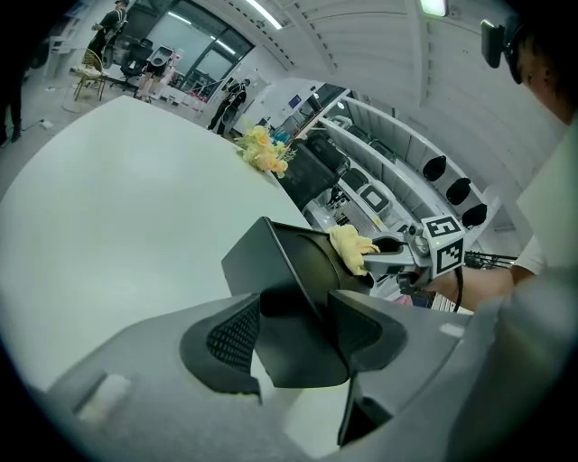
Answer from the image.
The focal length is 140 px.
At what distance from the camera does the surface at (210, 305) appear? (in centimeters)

6.5 centimeters.

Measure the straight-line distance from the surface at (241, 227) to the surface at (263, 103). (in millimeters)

4727 millimeters.

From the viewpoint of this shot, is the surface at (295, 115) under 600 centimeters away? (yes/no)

Yes.

